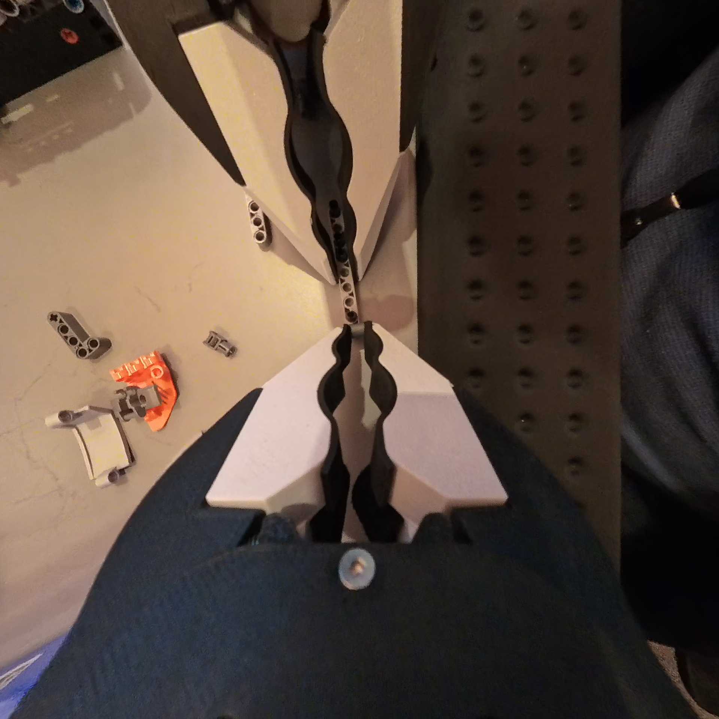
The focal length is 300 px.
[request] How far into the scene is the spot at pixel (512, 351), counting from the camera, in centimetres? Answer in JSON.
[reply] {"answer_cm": 14.8}
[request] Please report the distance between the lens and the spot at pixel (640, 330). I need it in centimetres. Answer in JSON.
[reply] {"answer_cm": 17.1}
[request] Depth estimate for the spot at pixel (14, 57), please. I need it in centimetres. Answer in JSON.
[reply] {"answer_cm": 15.3}
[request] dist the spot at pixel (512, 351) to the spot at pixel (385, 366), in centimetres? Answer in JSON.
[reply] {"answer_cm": 8.0}
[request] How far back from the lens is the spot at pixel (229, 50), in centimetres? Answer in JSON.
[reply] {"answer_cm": 8.8}
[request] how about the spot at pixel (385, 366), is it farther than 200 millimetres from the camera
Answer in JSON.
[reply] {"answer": false}
